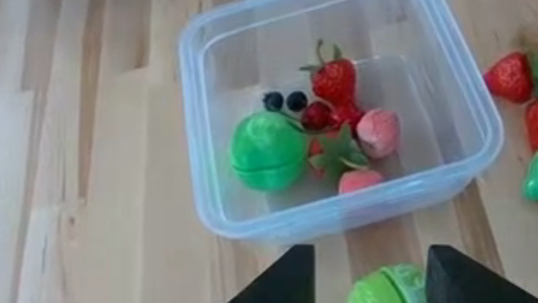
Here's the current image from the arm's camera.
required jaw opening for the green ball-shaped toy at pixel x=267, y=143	0.046m
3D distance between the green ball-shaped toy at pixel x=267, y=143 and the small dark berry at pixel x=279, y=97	0.069m
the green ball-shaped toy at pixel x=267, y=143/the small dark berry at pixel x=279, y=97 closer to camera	the green ball-shaped toy
